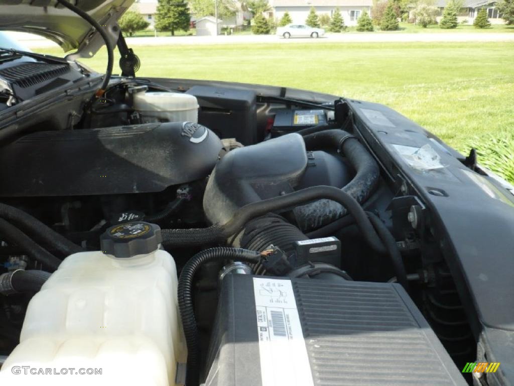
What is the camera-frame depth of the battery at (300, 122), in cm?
285.7
